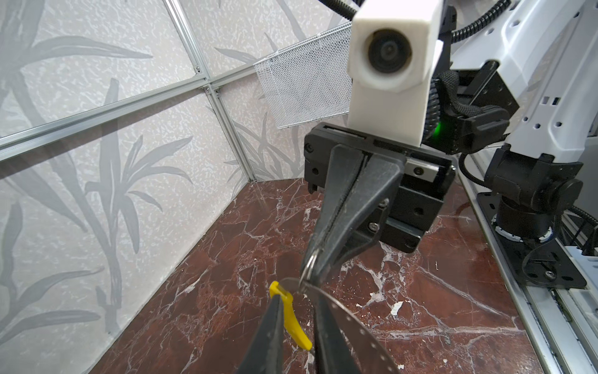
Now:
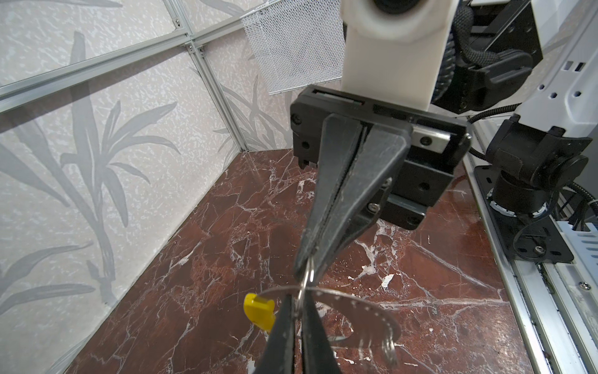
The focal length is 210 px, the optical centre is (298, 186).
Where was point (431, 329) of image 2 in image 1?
[445, 360]
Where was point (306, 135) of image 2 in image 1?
[316, 161]
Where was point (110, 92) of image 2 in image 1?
[135, 127]
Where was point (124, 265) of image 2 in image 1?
[131, 293]
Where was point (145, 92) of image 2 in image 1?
[165, 127]
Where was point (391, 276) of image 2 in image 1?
[400, 303]
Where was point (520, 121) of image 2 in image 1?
[512, 149]
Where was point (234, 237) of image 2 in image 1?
[241, 264]
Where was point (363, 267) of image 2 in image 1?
[372, 295]
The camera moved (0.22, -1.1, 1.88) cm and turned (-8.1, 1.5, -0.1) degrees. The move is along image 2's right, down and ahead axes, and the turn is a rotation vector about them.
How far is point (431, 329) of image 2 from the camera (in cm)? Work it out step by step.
In image 1: (445, 360)
Lens distortion: small, but non-square pixels can throw off triangulation
Depth ≈ 28.3 cm
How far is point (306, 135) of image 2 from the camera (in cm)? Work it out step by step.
In image 1: (316, 161)
Lens distortion: small
Without the rotation = (316, 161) rotated by (8.1, -1.5, 0.1) degrees = (311, 130)
Shift in x = 311 - 306 = 5 px, too small to triangulate
Depth ≈ 14.1 cm
